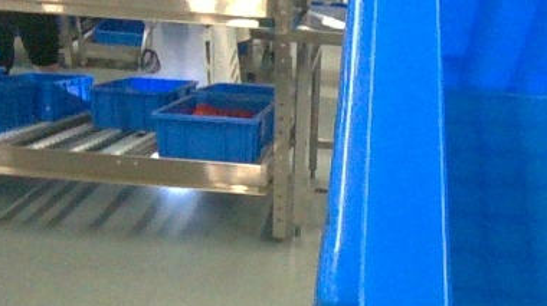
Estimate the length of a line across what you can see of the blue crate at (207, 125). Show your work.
Physical size ≈ 39.0 cm
Endpoints: (154, 122), (270, 130)
Apparent size = sqrt((270 - 154)^2 + (130 - 122)^2) = 116 px
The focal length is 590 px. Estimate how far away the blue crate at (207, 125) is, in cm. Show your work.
Distance from the camera = focal length * physical size / apparent size = 590 * 39.0 / 116 = 198.4 cm
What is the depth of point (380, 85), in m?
0.12
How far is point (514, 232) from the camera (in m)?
0.29
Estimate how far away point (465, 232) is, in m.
0.30
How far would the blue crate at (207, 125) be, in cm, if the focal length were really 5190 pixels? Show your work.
Distance from the camera = focal length * physical size / apparent size = 5190 * 39.0 / 116 = 1744.9 cm
